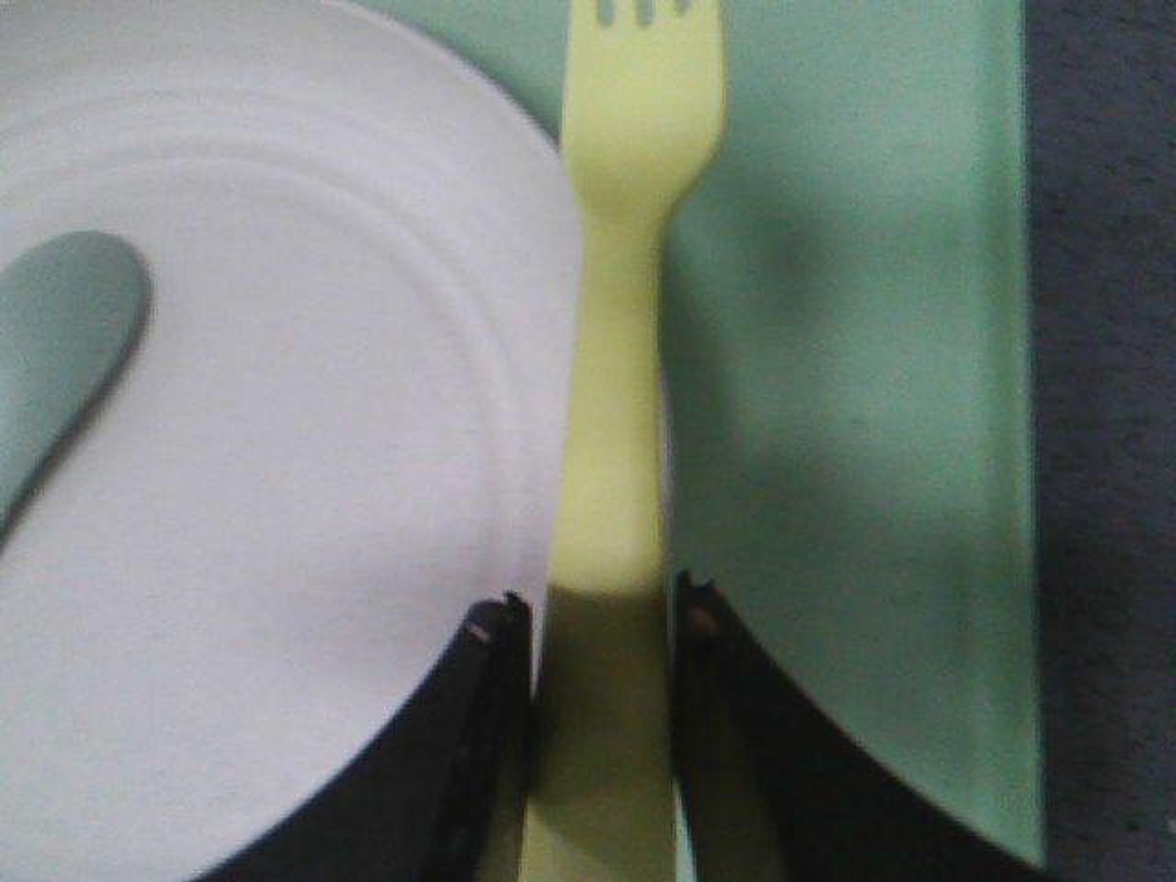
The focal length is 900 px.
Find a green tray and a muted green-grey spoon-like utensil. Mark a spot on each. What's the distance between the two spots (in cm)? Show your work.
Green tray: at (848, 313), depth ≈ 20.5 cm
Muted green-grey spoon-like utensil: at (70, 293), depth ≈ 19.5 cm
Difference in the image plane ≈ 17.0 cm
Depth difference = 20.5 − 19.5 = 1.0 cm
Total distance = √(difference in the image plane² + depth difference²) = √(17.0² + 1.0²) = 17.0 cm
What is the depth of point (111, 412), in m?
0.205
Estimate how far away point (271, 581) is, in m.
0.199
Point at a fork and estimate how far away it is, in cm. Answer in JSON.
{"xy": [647, 78], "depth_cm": 13.6}
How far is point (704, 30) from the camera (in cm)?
13.6
